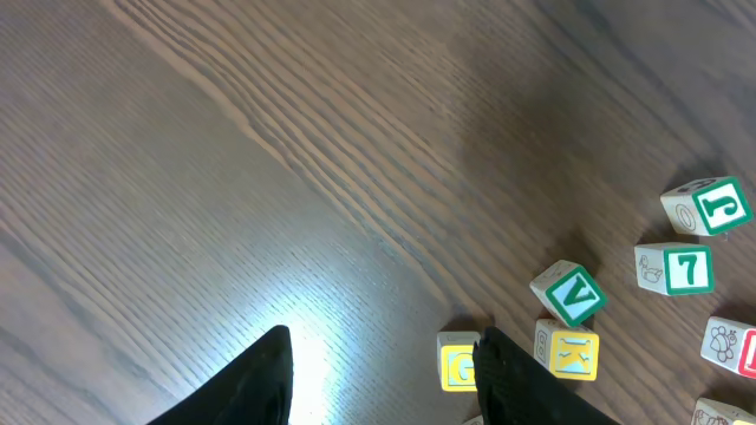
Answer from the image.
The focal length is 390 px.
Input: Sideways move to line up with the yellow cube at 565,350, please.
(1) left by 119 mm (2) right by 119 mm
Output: 2
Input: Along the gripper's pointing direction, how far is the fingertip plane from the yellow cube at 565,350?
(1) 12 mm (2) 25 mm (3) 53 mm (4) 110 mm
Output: 4
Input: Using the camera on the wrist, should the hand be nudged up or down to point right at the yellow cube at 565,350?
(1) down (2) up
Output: 1
